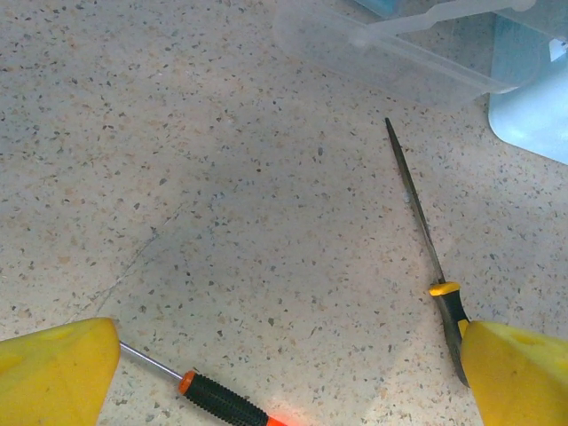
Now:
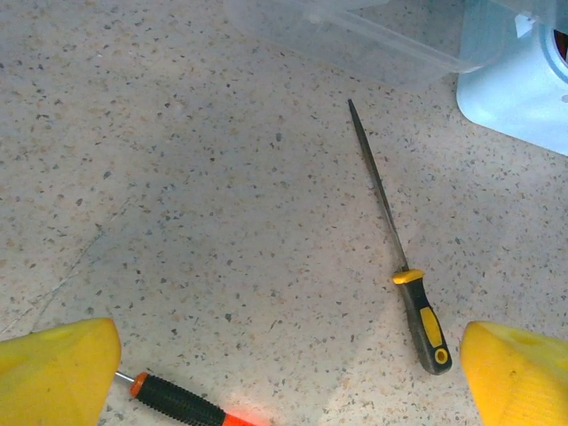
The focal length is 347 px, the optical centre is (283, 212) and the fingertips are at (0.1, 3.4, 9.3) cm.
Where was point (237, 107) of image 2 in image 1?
[282, 123]
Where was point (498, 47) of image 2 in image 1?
[532, 70]
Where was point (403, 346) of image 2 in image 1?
[440, 359]
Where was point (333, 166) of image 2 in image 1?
[371, 180]
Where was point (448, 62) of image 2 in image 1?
[484, 83]
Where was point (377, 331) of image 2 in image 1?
[414, 342]
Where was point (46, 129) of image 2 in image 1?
[111, 138]
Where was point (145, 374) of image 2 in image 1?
[193, 373]
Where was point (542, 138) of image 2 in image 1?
out of view
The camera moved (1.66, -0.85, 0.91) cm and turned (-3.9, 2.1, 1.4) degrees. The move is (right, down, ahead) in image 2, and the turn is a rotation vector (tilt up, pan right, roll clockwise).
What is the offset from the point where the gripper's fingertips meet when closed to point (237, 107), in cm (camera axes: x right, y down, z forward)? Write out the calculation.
In image 1: (282, 123)
Lens distortion: small
Corrected for the turn = (282, 123) rotated by (3.9, -2.1, -1.4) degrees = (267, 97)
Shift in x = 267 - 237 = 30 px
Pixels from centre = 267 - 283 = -16 px
Depth = (focal length · move right - pixels from centre · move ahead) / shift = (347 · 1.66 - (-16) · 0.91) / 30 = (576.02 - (-14.56)) / 30 = 590.58 / 30 = 19.7 cm
Right of the camera = (x - centre x) · depth / focal length = (237 - 283) · 19.7 / 347 = -2.6 cm
Down from the camera = (y - centre y) · depth / focal length = (107 - 212) · 19.7 / 347 = -6.0 cm
From the fingertips = (right, down, depth) - fingertips = (-2.6, -6.0, 19.7) - (0.1, 3.4, 9.3) = (-2.7, -9.4, 10.4) cm
Between the fingers? no
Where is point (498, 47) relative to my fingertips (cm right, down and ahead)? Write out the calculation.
In image 1: (532, 70)
Lens distortion: small
Corrected for the turn = (532, 70) rotated by (3.9, -2.1, -1.4) degrees = (517, 40)
Shift in x = 517 - 498 = 19 px
Pixels from centre = 517 - 283 = 234 px
Depth = (focal length · move right - pixels from centre · move ahead) / shift = (347 · 1.66 - 234 · 0.91) / 19 = (576.02 - 212.94) / 19 = 363.08 / 19 = 19.1 cm
Right of the camera ≈ 12.0 cm
Down from the camera ≈ -9.2 cm
From the fingertips = (right, down, depth) - fingertips = (12.0, -9.2, 19.1) - (0.1, 3.4, 9.3) = (11.9, -12.6, 9.8) cm
Between the fingers? no
